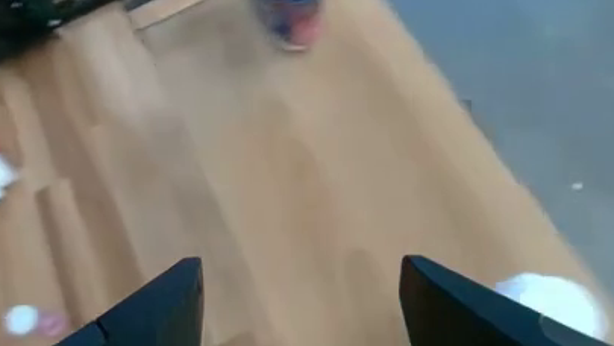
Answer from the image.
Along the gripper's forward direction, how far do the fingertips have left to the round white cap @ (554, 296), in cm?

about 10 cm

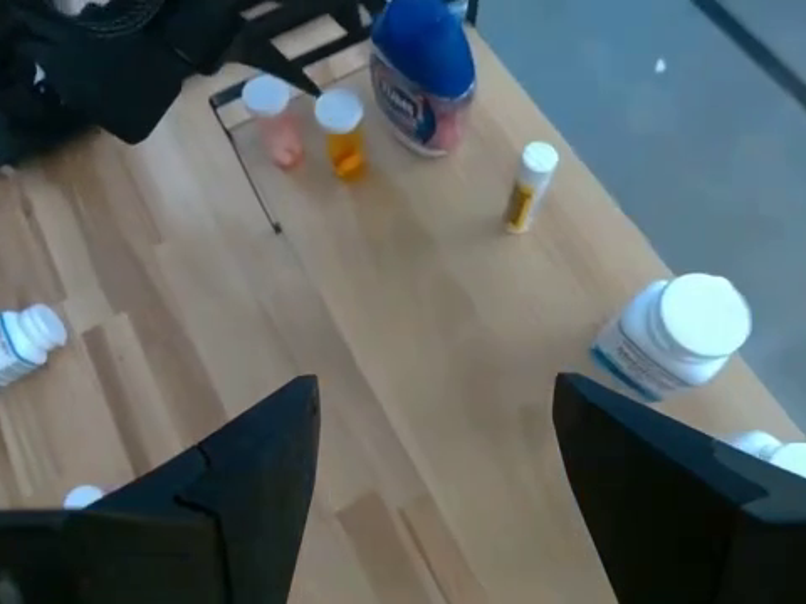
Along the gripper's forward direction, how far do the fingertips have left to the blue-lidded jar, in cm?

about 22 cm

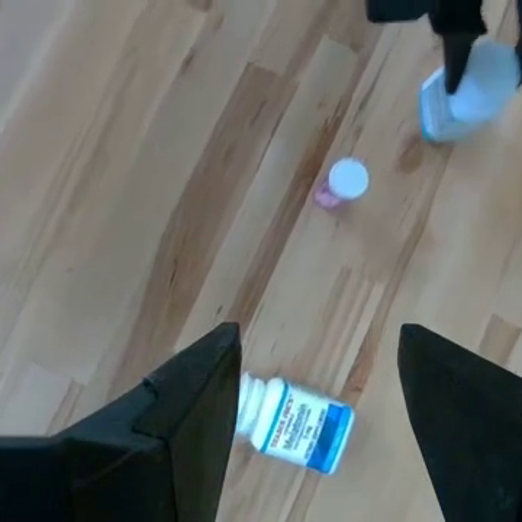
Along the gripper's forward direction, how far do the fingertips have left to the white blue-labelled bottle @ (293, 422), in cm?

about 17 cm

